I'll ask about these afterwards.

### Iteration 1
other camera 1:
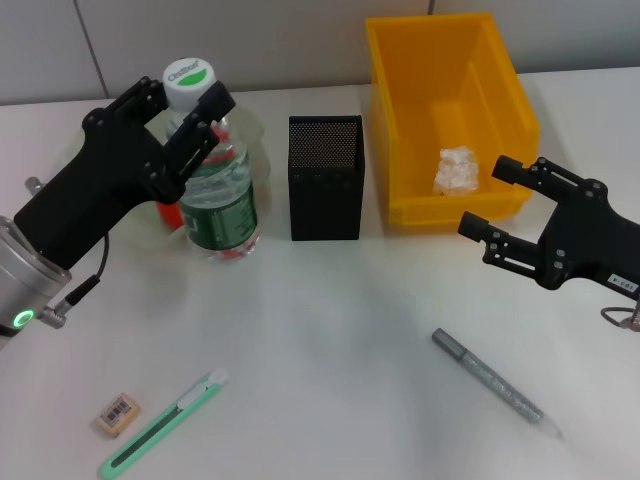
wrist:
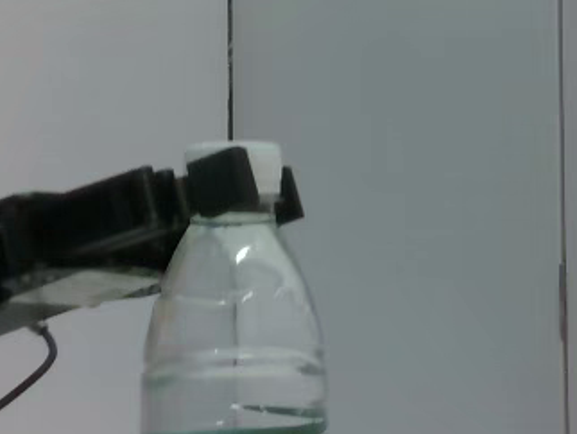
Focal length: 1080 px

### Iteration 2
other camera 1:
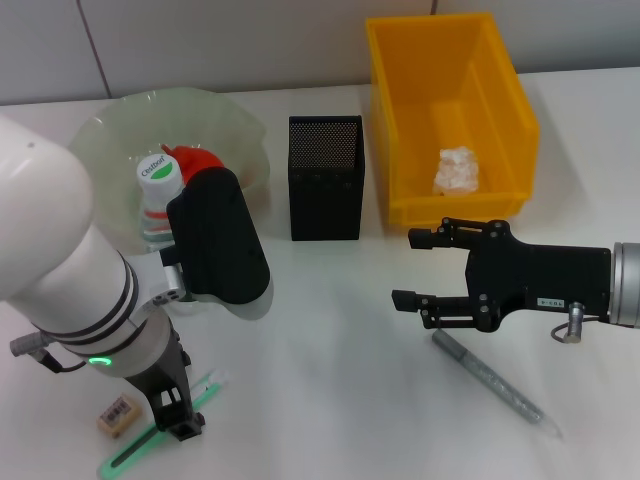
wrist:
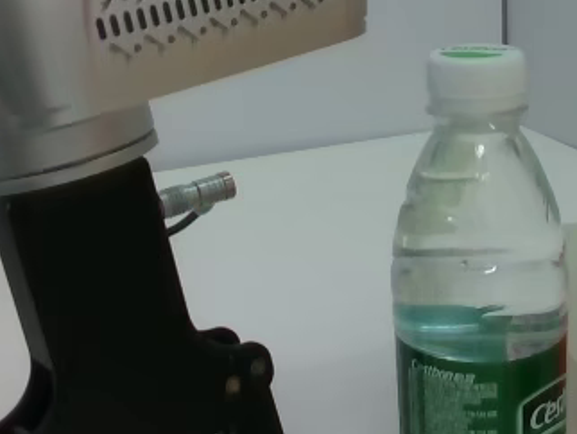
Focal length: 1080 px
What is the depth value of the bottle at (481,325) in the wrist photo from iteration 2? 13.6 inches
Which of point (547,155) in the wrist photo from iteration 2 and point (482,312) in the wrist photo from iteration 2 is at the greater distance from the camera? Point (547,155) in the wrist photo from iteration 2
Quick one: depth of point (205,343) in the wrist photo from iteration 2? 12.4 inches
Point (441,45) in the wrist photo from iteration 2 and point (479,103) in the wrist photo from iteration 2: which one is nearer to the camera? Point (479,103) in the wrist photo from iteration 2
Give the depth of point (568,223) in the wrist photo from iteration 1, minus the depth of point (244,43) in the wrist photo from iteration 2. 14.5 inches
